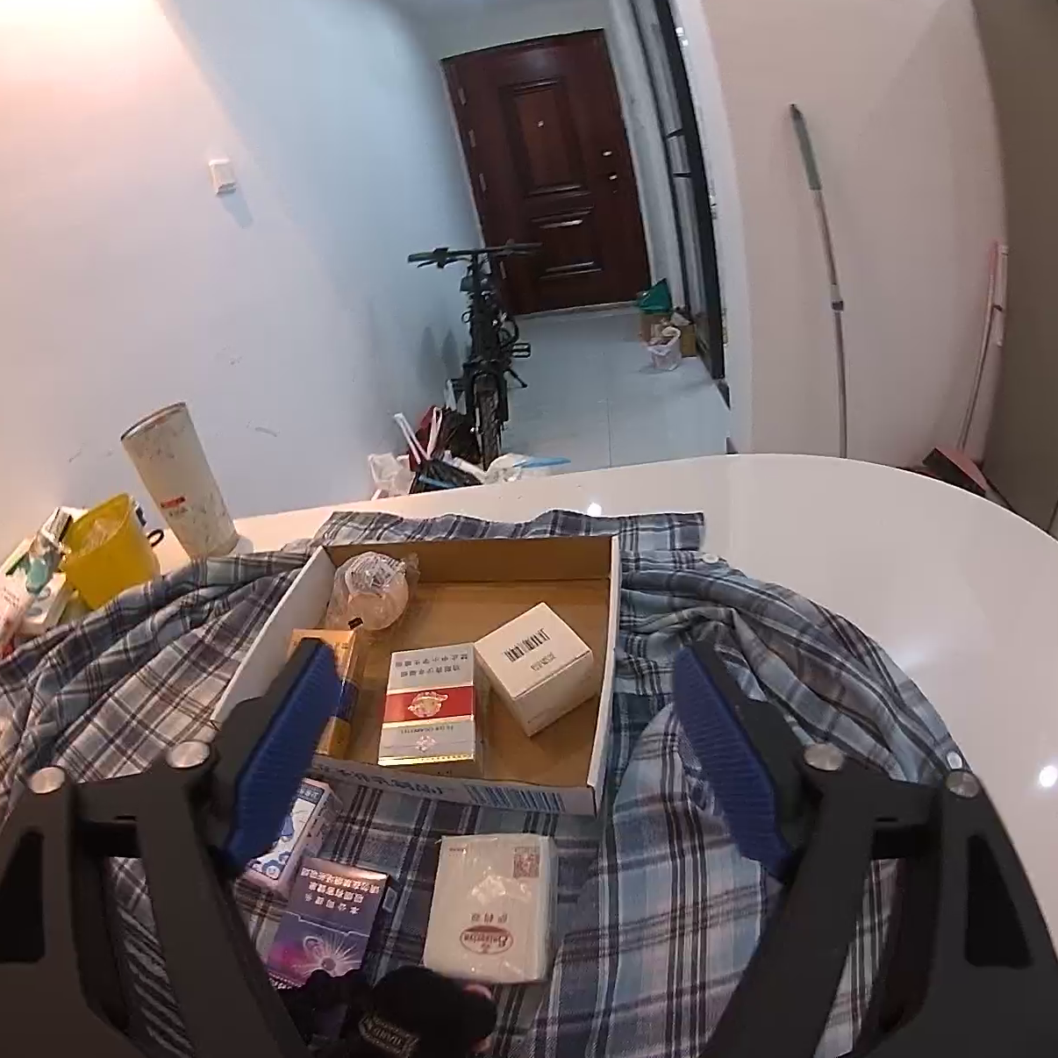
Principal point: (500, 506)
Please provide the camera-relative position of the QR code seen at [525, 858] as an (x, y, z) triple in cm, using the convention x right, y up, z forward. 1.1, -16.2, 20.8
